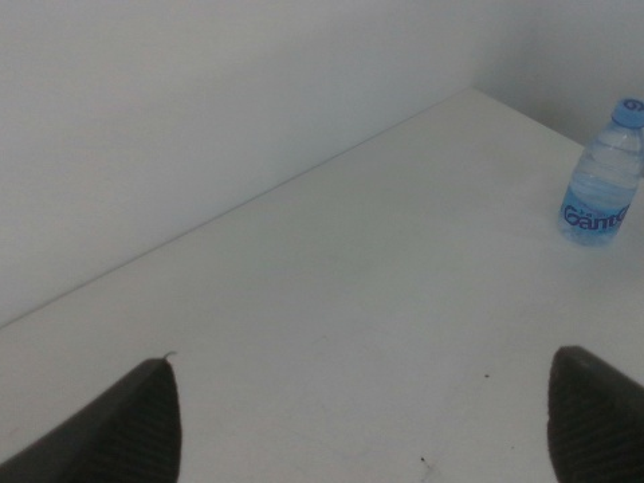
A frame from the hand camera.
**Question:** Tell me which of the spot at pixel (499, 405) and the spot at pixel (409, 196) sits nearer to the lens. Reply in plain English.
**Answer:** Weighing the spot at pixel (499, 405) against the spot at pixel (409, 196) for camera distance, the nearer is the spot at pixel (499, 405).

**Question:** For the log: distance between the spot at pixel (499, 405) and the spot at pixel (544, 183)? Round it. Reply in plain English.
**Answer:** The real-world distance between the spot at pixel (499, 405) and the spot at pixel (544, 183) is approximately 33cm.

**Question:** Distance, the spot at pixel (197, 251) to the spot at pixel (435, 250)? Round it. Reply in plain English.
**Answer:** The spot at pixel (197, 251) and the spot at pixel (435, 250) are 27cm apart.

